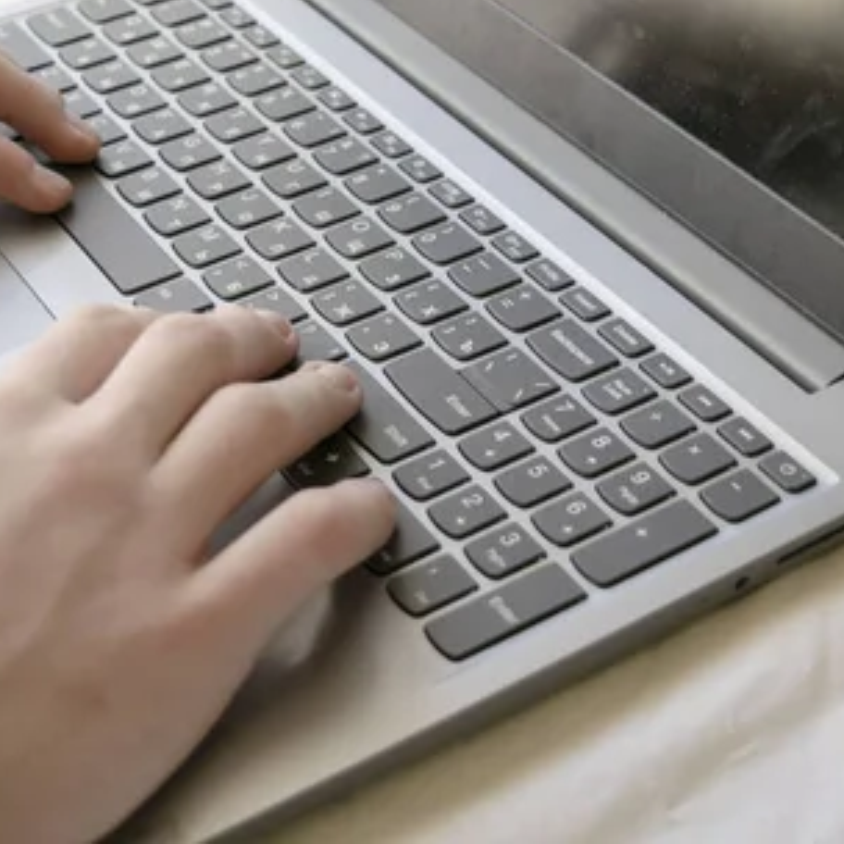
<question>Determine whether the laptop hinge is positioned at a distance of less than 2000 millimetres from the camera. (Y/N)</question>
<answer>Y</answer>
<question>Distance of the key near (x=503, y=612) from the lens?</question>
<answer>595 millimetres</answer>
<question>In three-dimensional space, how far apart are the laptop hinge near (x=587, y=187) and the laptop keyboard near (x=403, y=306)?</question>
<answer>69 millimetres</answer>
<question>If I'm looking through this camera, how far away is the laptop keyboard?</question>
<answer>678 millimetres</answer>
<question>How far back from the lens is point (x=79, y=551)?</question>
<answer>575 millimetres</answer>
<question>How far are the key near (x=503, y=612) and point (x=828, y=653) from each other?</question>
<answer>78 millimetres</answer>
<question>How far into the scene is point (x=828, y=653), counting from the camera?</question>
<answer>610 millimetres</answer>
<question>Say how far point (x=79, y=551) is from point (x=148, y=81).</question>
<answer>224 millimetres</answer>
